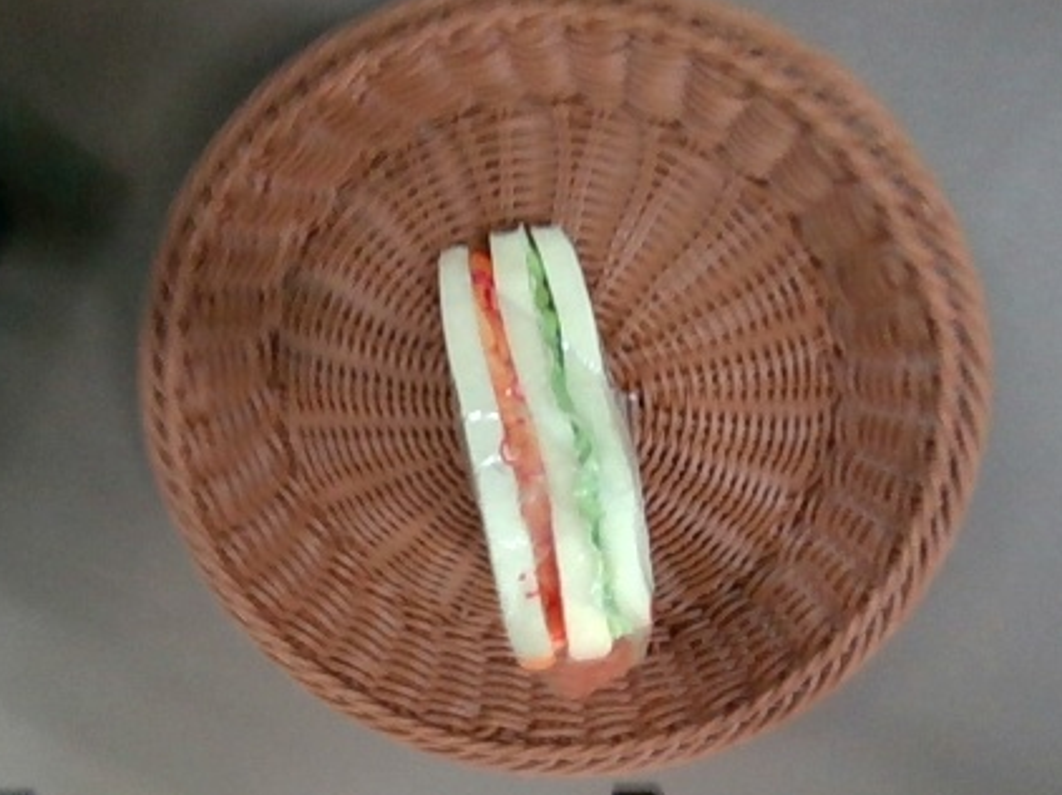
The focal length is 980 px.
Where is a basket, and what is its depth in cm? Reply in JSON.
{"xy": [831, 247], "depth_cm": 33.9}
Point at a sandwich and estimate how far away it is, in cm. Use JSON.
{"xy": [549, 449], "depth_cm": 31.6}
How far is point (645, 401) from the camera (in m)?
0.38
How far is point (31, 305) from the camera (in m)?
0.41
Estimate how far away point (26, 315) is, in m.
0.41
